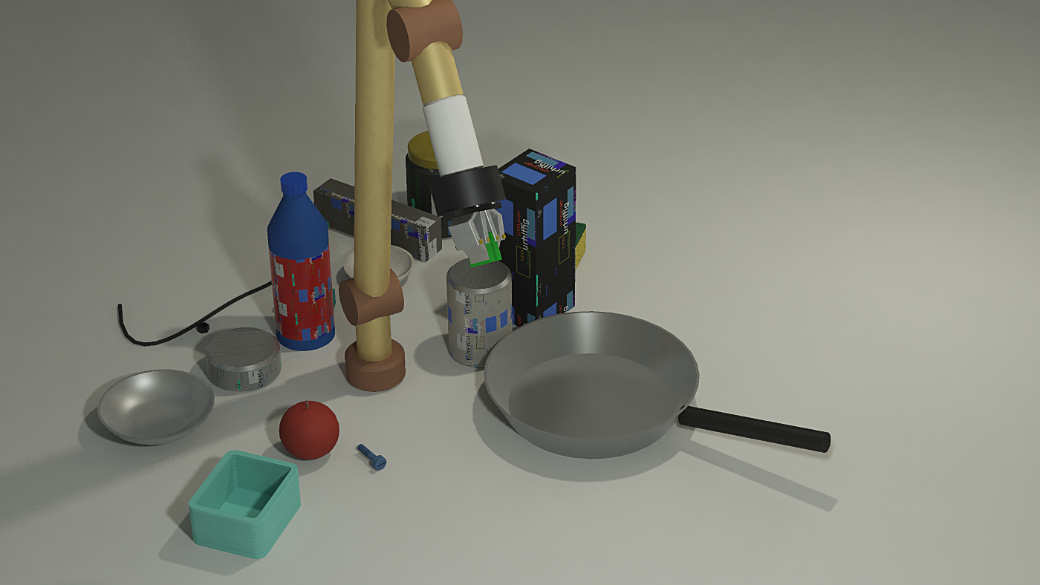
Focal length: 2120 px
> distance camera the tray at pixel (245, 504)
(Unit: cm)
224
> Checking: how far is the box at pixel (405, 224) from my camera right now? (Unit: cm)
261
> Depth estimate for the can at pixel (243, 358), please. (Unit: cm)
240
